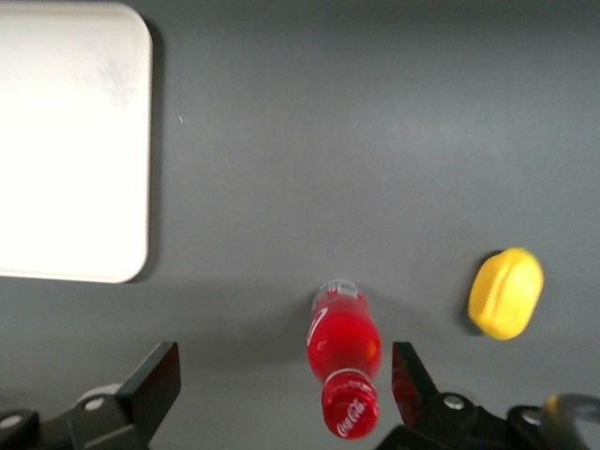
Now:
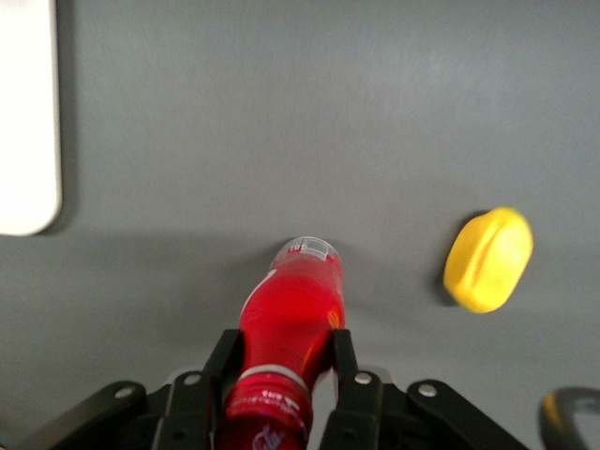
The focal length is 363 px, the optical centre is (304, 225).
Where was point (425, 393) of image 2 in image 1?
on the gripper
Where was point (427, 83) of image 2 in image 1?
[442, 148]
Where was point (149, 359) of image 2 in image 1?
[215, 387]
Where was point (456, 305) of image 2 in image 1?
[481, 333]
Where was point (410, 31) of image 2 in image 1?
[425, 108]
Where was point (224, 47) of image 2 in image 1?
[277, 128]
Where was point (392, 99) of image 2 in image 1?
[414, 162]
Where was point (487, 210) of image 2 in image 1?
[501, 250]
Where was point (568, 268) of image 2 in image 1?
[580, 298]
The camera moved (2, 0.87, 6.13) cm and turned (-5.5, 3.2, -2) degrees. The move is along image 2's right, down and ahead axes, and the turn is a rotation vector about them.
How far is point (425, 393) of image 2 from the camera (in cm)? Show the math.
Match in image 1: it moves with the camera, so can't triangulate
Depth by eye ≈ 9.7 cm
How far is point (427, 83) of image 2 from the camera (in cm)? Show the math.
Match in image 1: (442, 148)
Lens distortion: small
Without the rotation = (442, 148) rotated by (5.5, -3.2, 2) degrees = (426, 117)
Shift in y = 117 - 83 = 34 px
Pixels from centre = 117 - 225 = -108 px
Depth = (focal length * move down - pixels from centre * move ahead) / shift = (363 * 0.87 - (-108) * 6.13) / 34 = (315.81 - (-662.04)) / 34 = 977.85 / 34 = 28.8 cm
